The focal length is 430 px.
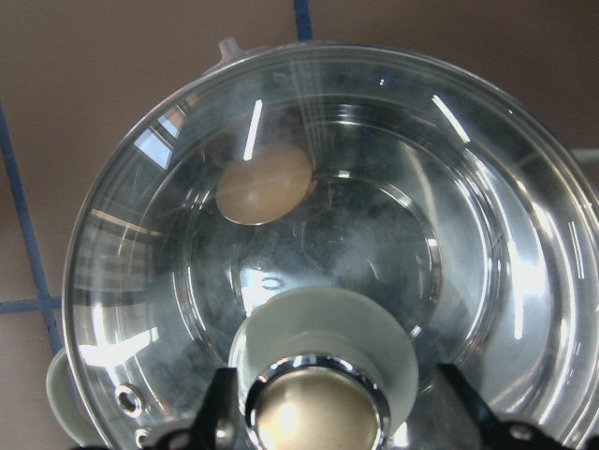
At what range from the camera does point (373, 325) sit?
0.490ft

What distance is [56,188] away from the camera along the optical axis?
1.094 feet

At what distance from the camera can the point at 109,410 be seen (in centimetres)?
20.9

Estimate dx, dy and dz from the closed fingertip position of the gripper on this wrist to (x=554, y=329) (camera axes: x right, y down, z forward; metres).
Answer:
(0.101, -0.012, 0.033)

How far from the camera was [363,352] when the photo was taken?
0.140m

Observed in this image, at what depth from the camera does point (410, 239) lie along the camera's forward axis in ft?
0.897

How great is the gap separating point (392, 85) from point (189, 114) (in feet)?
0.286

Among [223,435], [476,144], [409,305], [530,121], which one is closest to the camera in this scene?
[223,435]

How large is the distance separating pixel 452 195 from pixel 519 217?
1.92 inches

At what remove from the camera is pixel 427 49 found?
287 millimetres

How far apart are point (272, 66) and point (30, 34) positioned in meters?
0.244

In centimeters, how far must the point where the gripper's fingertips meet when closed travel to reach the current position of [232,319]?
13.1

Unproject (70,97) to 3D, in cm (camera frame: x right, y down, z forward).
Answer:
(-17.3, -9.2, 31.8)

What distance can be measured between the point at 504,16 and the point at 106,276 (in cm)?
28.3

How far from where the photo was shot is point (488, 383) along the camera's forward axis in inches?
9.06

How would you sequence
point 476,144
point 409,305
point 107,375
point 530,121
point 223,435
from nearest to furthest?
point 223,435
point 530,121
point 476,144
point 107,375
point 409,305

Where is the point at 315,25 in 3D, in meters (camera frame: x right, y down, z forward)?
(0.007, -0.132, 0.291)

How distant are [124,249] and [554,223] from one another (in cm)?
19.4

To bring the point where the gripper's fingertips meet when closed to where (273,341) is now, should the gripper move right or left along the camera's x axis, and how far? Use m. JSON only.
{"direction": "left", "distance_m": 0.021}

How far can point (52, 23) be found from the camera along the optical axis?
0.310 metres

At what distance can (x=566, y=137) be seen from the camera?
0.944 ft

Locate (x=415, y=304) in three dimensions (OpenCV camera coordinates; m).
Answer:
(0.071, 0.053, 0.281)

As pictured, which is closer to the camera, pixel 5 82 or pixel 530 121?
pixel 530 121

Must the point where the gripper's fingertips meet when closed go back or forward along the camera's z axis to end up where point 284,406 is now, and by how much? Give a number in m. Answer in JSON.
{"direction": "back", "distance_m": 0.030}

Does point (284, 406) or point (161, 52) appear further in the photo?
point (161, 52)

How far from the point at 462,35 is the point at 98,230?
0.249 meters

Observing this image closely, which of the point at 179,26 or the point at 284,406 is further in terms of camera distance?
the point at 179,26
